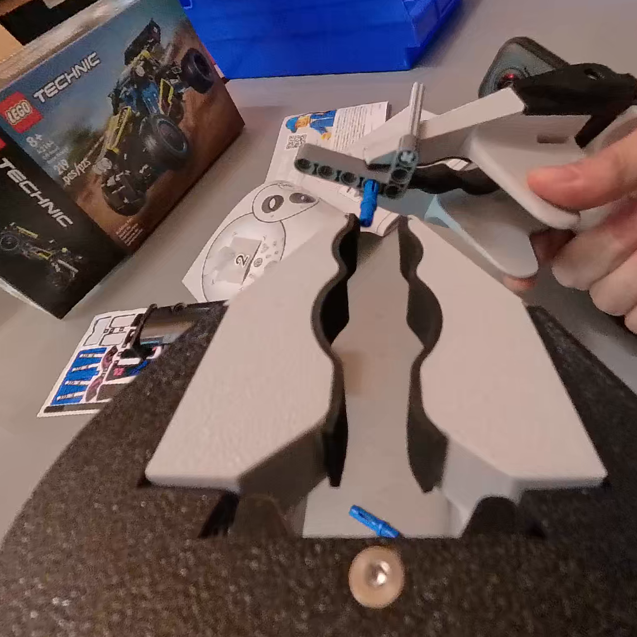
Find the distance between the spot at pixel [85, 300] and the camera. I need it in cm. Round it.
39 centimeters

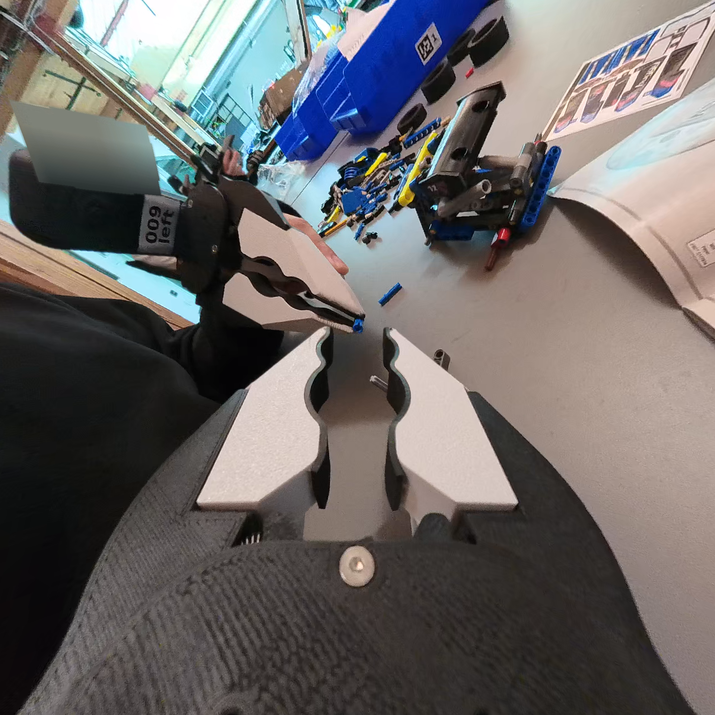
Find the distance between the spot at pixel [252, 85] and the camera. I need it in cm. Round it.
442 centimeters

